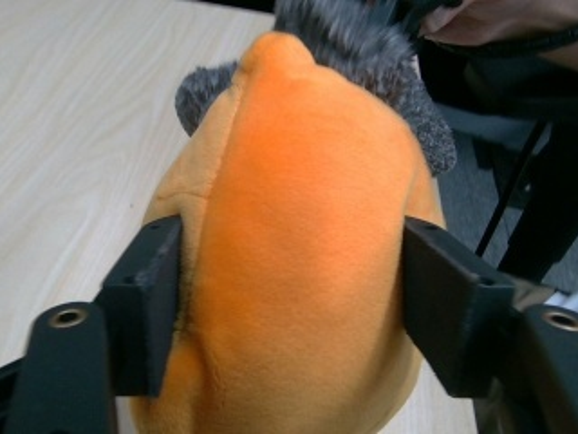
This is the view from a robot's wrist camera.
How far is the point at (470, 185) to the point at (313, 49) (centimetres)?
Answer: Around 135.6 centimetres
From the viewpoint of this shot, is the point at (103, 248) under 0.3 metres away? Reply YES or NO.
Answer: YES
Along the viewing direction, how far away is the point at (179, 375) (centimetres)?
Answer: Around 8.3 centimetres
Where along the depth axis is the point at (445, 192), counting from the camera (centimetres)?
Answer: Around 131.8 centimetres
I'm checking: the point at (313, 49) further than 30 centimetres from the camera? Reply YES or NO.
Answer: NO
